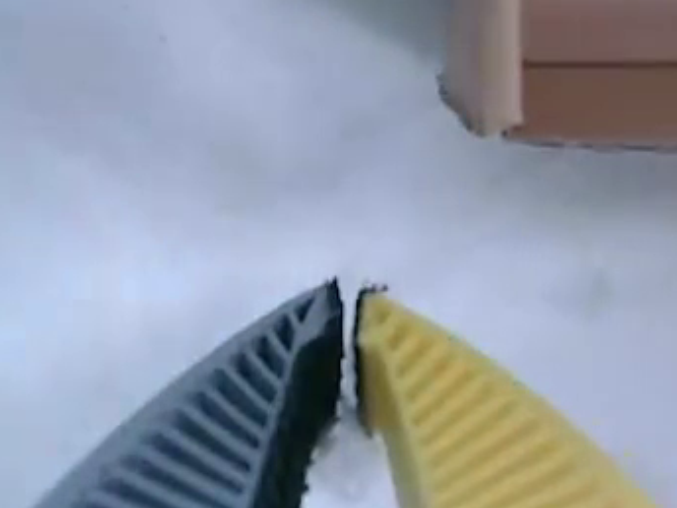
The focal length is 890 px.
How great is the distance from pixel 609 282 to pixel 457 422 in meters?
0.069

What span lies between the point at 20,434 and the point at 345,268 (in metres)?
0.069

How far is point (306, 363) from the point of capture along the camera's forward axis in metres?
0.118

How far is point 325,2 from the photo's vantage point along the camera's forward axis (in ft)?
0.483

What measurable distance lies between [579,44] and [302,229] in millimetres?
59

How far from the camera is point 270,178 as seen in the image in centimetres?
15.8

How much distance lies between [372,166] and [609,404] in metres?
0.065

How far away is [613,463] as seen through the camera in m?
0.096

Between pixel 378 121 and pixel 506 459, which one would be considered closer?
pixel 506 459

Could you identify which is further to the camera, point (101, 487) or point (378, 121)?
point (378, 121)

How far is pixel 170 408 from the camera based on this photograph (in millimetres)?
107

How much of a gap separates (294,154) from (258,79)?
0.047 ft

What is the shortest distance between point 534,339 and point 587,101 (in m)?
0.055

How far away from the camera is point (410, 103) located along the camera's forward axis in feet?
0.500

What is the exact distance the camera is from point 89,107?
0.155 meters

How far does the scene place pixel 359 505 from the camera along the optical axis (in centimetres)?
17.9

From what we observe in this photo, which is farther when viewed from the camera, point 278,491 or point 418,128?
point 418,128

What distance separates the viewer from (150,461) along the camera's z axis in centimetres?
9.8

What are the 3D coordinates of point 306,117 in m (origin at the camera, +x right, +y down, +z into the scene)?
(-0.006, -0.024, 0.154)

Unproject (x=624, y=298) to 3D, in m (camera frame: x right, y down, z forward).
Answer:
(0.053, 0.008, 0.163)

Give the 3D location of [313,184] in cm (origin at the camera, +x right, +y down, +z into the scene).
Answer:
(-0.4, -1.2, 15.8)
